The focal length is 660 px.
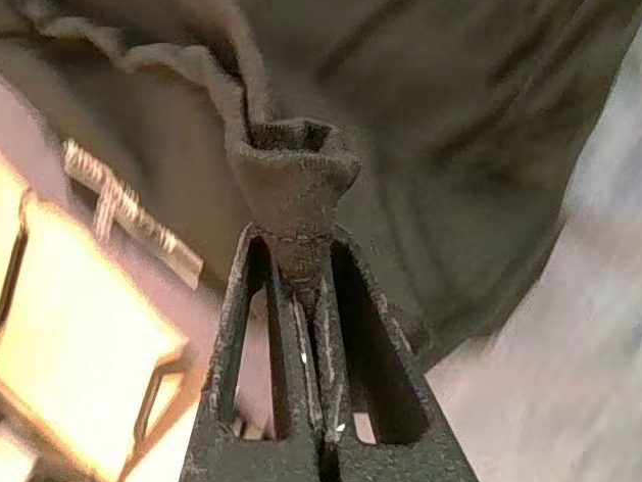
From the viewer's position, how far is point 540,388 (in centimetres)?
29.2

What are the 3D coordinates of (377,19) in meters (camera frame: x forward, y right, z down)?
(0.252, 0.020, -0.084)

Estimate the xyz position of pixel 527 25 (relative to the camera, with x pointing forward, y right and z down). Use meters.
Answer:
(0.238, 0.070, -0.075)

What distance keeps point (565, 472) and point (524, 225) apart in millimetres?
113

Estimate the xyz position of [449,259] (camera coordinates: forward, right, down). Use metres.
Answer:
(0.247, 0.045, 0.007)

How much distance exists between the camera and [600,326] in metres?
0.28

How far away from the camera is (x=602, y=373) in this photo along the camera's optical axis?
28.0 centimetres

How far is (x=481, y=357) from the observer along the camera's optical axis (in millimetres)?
304

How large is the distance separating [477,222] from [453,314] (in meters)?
0.04

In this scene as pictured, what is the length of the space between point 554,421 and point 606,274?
66mm

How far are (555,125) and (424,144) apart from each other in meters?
0.05

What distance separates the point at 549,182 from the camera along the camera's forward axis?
25.4cm

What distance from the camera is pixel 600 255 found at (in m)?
0.28

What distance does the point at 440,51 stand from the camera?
0.813 feet

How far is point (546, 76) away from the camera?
0.24m

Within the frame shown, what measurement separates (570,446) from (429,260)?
0.360 ft

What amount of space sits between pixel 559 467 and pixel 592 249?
0.306 ft

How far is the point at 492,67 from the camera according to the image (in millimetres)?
244
